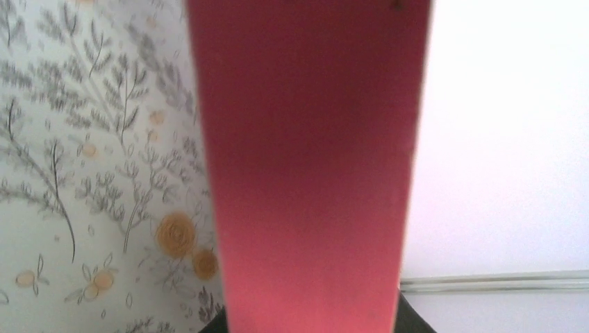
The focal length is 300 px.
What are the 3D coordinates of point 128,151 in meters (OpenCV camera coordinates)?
(-0.135, -0.014, 0.239)

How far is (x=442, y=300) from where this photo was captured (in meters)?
0.70

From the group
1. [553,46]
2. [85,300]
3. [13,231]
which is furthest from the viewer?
[553,46]

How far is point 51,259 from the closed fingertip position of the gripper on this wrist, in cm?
17.7

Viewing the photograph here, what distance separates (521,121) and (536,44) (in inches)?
4.83

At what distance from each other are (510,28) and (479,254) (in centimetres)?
46.2

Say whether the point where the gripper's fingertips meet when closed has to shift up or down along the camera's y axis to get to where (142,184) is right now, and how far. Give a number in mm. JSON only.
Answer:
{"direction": "up", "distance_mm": 22}

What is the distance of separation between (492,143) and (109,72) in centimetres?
58.5

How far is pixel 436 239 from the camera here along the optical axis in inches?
26.80

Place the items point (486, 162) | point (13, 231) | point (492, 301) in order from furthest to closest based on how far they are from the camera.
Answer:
point (492, 301) → point (486, 162) → point (13, 231)

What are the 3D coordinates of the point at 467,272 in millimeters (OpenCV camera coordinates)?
(404, 244, 694)

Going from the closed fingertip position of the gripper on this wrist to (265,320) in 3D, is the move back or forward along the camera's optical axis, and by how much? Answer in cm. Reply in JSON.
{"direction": "back", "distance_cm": 3.6}

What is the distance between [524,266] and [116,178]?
0.77 meters

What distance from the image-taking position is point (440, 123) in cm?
55.0

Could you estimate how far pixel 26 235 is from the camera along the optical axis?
0.573 ft

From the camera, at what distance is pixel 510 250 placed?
62.2cm

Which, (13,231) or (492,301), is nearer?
(13,231)

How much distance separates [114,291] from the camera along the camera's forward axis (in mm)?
207

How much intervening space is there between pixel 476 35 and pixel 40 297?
23.33 inches

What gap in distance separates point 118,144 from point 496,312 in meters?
0.75

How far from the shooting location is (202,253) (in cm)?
27.7

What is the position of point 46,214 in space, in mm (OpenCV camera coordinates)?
(-156, 28, 184)

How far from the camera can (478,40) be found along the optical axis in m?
0.46

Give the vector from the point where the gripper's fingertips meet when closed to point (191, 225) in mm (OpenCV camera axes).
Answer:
(-98, 17, 178)

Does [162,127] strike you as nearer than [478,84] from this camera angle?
Yes

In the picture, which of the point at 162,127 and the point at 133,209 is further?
the point at 162,127

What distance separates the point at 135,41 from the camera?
269mm
